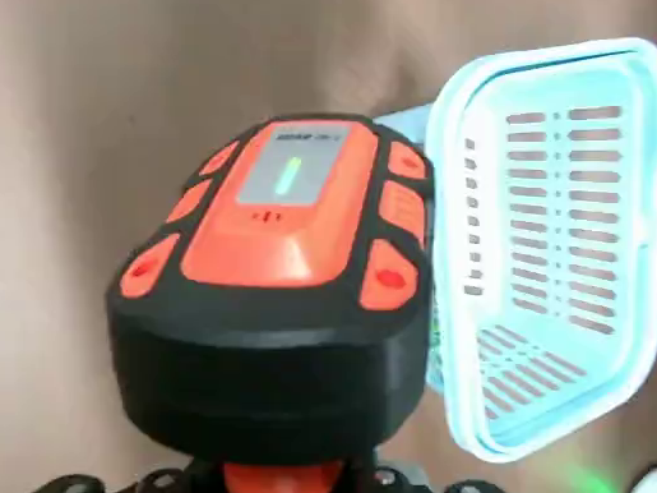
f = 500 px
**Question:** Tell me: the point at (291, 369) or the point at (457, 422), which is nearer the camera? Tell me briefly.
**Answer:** It's the point at (291, 369).

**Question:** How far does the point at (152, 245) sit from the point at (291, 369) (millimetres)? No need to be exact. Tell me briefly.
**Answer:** 44 millimeters or so.

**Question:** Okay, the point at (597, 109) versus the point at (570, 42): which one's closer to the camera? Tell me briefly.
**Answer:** The point at (597, 109) is the nearer one.

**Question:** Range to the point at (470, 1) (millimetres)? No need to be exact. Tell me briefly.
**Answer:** It's roughly 517 millimeters from the lens.

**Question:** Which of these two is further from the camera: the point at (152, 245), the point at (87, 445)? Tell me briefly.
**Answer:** I think the point at (87, 445).

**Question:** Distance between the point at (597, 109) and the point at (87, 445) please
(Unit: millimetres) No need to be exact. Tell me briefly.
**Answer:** Estimated: 544 millimeters.

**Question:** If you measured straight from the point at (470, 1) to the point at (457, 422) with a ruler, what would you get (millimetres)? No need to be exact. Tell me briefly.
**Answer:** Somewhere around 411 millimeters.

